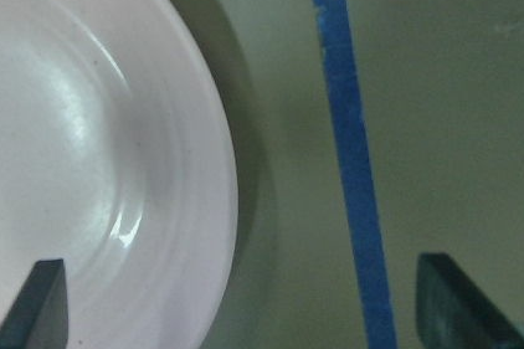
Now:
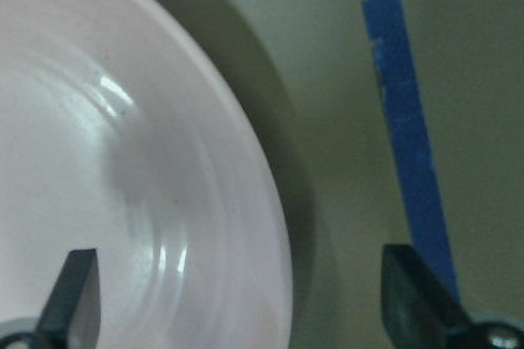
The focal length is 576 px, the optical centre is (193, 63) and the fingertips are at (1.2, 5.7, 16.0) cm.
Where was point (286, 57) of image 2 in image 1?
[243, 20]
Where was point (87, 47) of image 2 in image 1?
[67, 2]
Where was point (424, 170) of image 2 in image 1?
[355, 122]
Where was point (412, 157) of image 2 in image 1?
[346, 109]
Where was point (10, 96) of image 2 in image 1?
out of view
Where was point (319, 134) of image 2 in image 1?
[268, 90]
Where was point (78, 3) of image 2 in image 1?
out of view
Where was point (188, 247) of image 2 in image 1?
[145, 197]
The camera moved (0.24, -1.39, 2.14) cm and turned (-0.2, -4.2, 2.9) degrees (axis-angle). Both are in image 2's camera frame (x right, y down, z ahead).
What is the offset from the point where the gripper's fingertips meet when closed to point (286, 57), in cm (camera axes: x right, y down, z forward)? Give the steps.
In image 1: (243, 20)
Lens distortion: small
Corrected for the turn = (243, 20) rotated by (0.2, 4.2, -2.9) degrees = (284, 14)
Shift in y = 14 - 57 = -43 px
Pixels from centre = 14 - 63 = -49 px
Depth = (focal length · move down - pixels from centre · move ahead) / shift = (576 · (-1.39) - (-49) · 2.14) / (-43) = (-800.64 - (-104.86)) / (-43) = -695.78 / (-43) = 16.2 cm
Right of the camera = (x - centre x) · depth / focal length = (286 - 193) · 16.2 / 576 = 2.6 cm
Down from the camera = (y - centre y) · depth / focal length = (57 - 63) · 16.2 / 576 = -0.2 cm
From the fingertips = (right, down, depth) - fingertips = (2.6, -0.2, 16.2) - (1.2, 5.7, 16.0) = (1.4, -5.9, 0.2) cm
Between the fingers? no
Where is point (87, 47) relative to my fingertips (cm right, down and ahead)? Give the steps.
In image 1: (67, 2)
Lens distortion: small
Corrected for the turn = (67, 2) rotated by (0.2, 4.2, -2.9) degrees = (108, 6)
Shift in y = 6 - 47 = -41 px
Pixels from centre = 6 - 63 = -57 px
Depth = (focal length · move down - pixels from centre · move ahead) / shift = (576 · (-1.39) - (-57) · 2.14) / (-41) = (-800.64 - (-121.98)) / (-41) = -678.66 / (-41) = 16.6 cm
Right of the camera = (x - centre x) · depth / focal length = (87 - 193) · 16.6 / 576 = -3.1 cm
Down from the camera = (y - centre y) · depth / focal length = (47 - 63) · 16.6 / 576 = -0.5 cm
From the fingertips = (right, down, depth) - fingertips = (-3.1, -0.5, 16.6) - (1.2, 5.7, 16.0) = (-4.3, -6.2, 0.6) cm
Between the fingers? no
